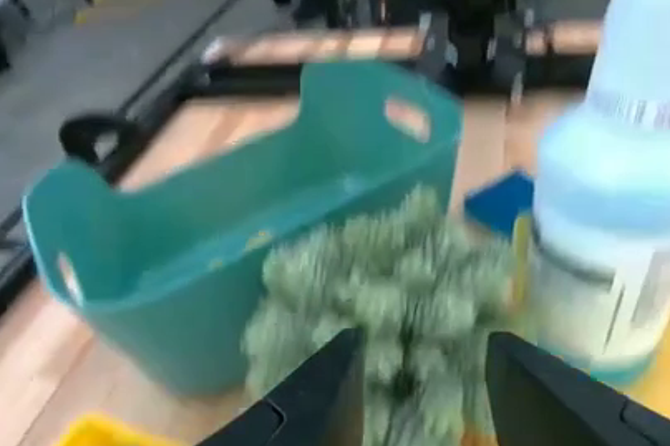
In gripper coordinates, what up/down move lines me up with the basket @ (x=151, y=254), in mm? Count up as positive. -93
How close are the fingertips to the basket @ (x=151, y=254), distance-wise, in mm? 397
